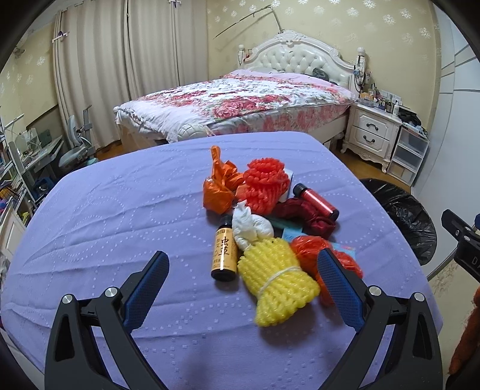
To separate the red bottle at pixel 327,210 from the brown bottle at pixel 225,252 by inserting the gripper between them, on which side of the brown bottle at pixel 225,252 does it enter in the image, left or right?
right
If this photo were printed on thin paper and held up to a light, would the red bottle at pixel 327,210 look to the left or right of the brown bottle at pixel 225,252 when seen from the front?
right
